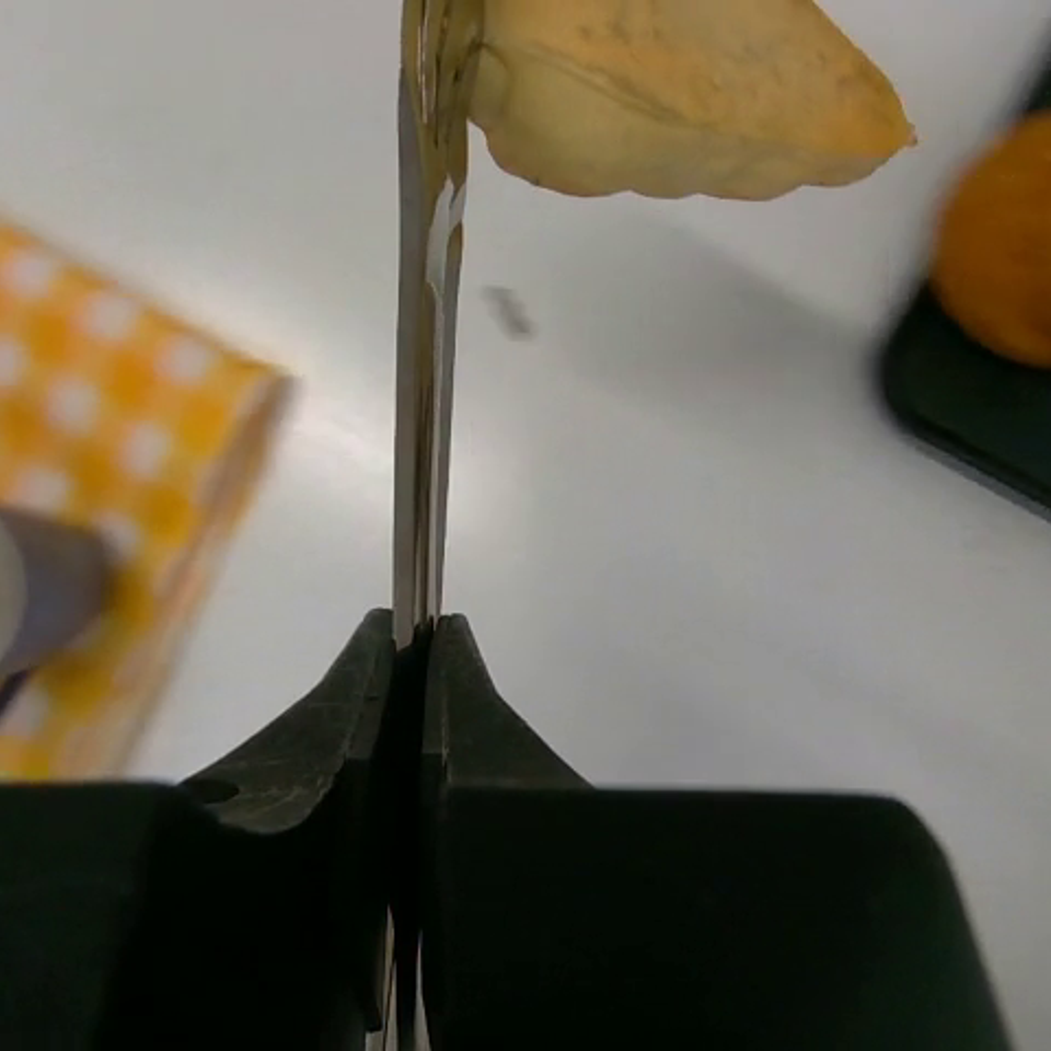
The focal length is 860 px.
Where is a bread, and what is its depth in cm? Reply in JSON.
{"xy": [1034, 250], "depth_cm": 34.9}
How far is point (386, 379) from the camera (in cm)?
44.5
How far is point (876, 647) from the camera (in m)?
0.419
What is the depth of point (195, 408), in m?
0.427
